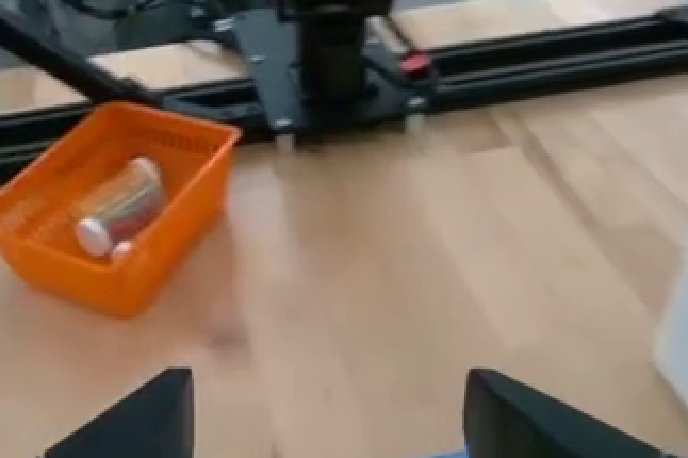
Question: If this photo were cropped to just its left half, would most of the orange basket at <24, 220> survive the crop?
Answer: yes

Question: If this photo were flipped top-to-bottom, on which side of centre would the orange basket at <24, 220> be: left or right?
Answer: left

